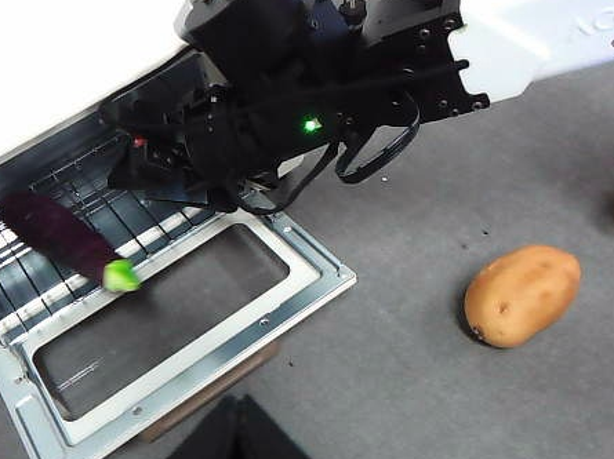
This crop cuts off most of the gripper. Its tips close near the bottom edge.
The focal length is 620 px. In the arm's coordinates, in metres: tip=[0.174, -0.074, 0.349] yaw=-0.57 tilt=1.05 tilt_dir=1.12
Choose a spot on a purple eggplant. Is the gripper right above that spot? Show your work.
Purple eggplant: at (55, 232)
Spot straight below the gripper: below the picture
Offset right in the picture ~ -0.208 m
Offset up in the picture ~ 0.321 m
Picture right, in the arm's axes = (cos(yaw), sin(yaw)) = (cos(-0.57), sin(-0.57)) = (0.842, -0.540)
Picture up, in the arm's axes = (-sin(yaw), cos(yaw)) = (0.540, 0.842)
Move = offset right * picture right + offset up * picture up = -0.208 * (0.842, -0.540) + 0.321 * (0.540, 0.842) = (-0.002, 0.383) m
Target = tip + move = (0.174, -0.074) + (-0.002, 0.383) = (0.172, 0.309) m
Distance to move = sqrt((-0.002)**2 + 0.383**2) = 0.383 m
Lined up (within 0.02 m)? 0.383 >= 0.02, so no
